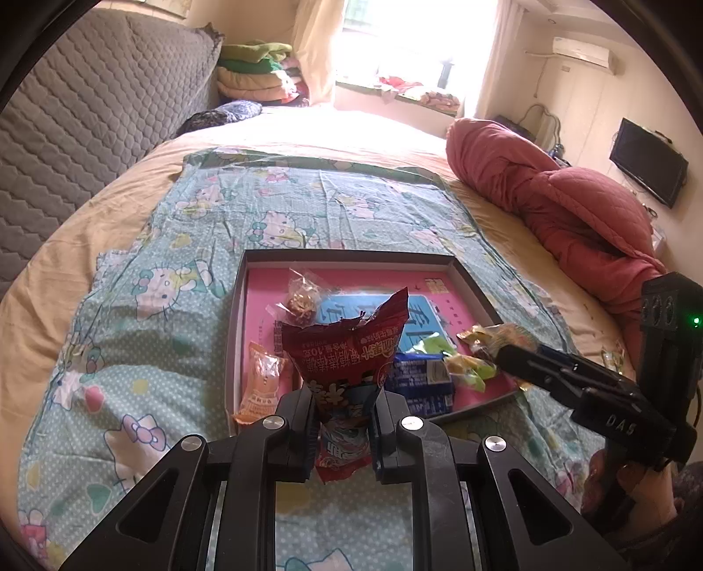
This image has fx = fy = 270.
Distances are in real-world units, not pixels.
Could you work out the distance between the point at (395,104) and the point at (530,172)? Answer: approximately 232.9 cm
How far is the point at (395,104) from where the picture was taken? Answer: approximately 224.3 cm
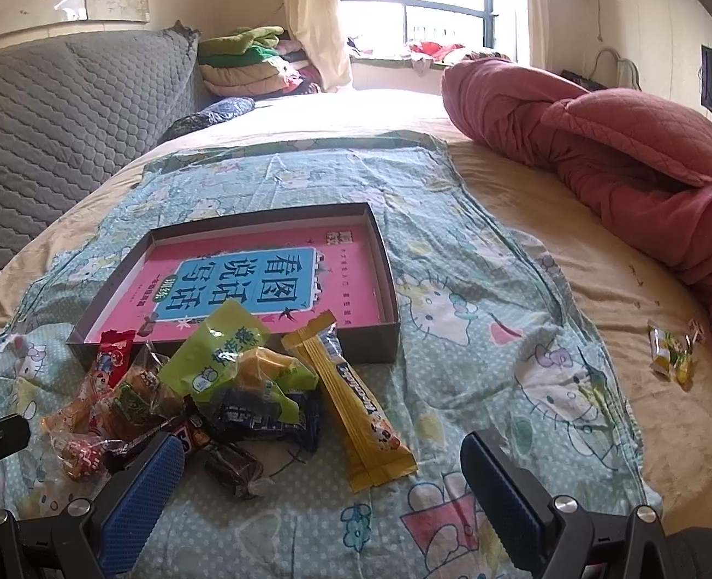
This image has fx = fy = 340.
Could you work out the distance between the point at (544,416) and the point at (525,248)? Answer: approximately 23.8 cm
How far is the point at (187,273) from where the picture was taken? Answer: approximately 35.3 cm
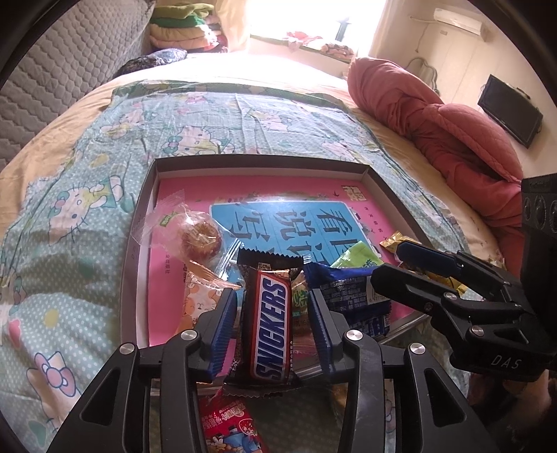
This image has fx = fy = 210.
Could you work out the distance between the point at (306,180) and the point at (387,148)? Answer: approximately 35.6 cm
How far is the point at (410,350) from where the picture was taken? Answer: approximately 6.2 cm
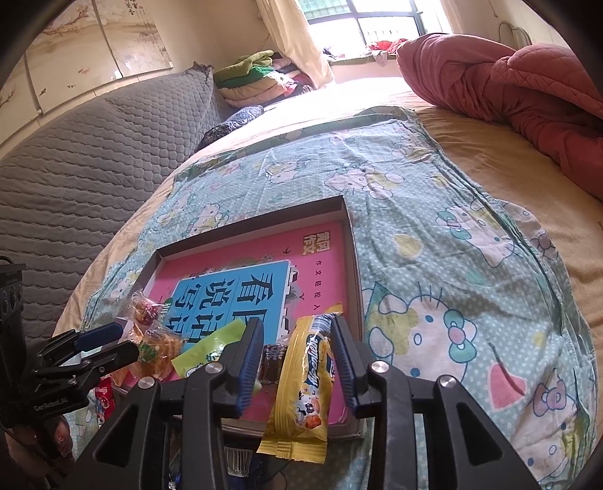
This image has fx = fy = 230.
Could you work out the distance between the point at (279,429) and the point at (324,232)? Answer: approximately 20.1 cm
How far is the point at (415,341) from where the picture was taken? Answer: approximately 14.4 cm
